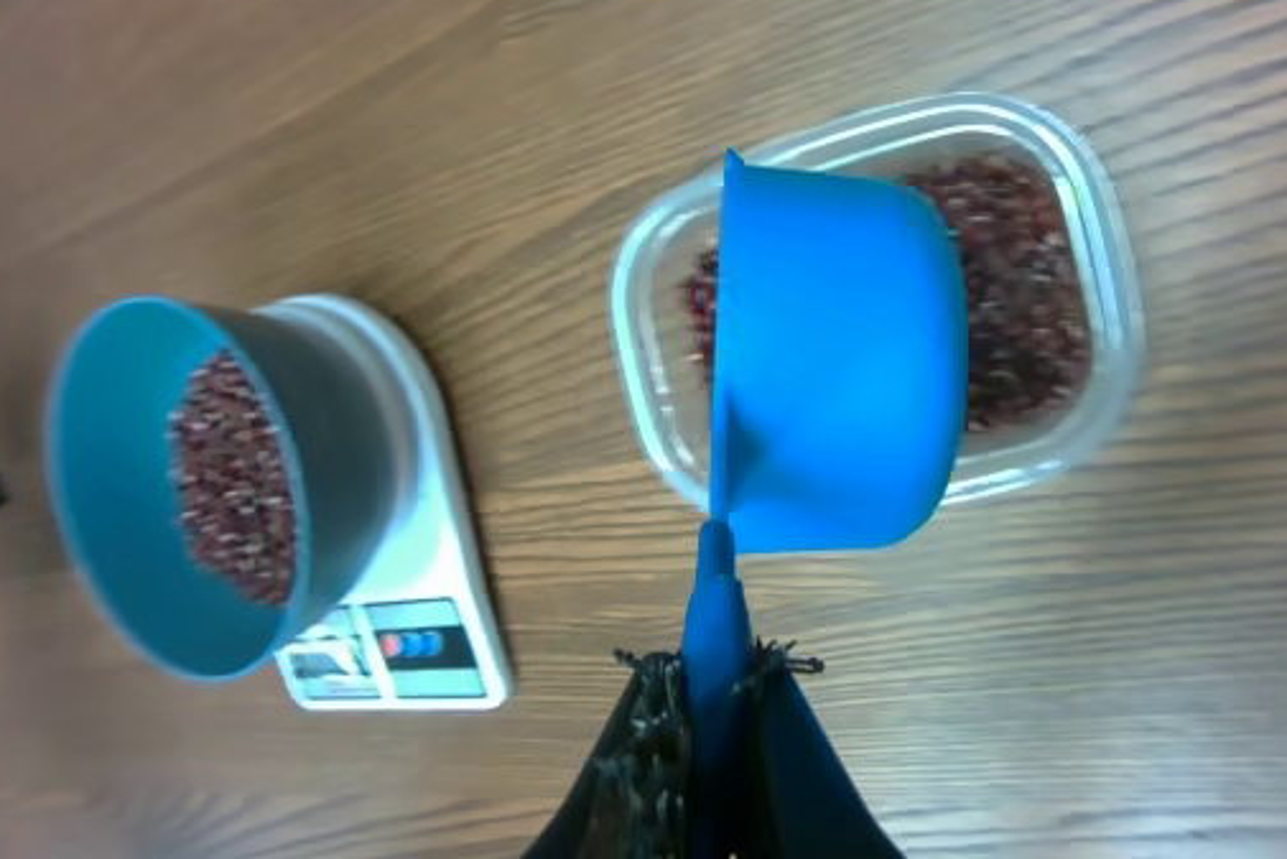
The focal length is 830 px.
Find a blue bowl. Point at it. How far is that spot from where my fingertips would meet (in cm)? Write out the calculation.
Where the fingertips would meet: at (735, 700), depth ~ 9.5 cm
Blue bowl: at (197, 628), depth ~ 38.4 cm
Ahead = object depth - fingertip depth = 38.4 - 9.5 = 28.9 cm
Right of the fingertips ~ -25.3 cm
Down from the fingertips ~ 7.4 cm
Straight-line distance = sqrt(ahead**2 + right**2 + down**2) = sqrt(28.9**2 + (-25.3)**2 + 7.4**2) = 39.1 cm
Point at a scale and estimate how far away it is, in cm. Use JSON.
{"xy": [401, 651], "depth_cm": 42.6}
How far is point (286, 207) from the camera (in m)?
0.44
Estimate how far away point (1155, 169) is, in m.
0.28
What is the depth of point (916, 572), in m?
0.33
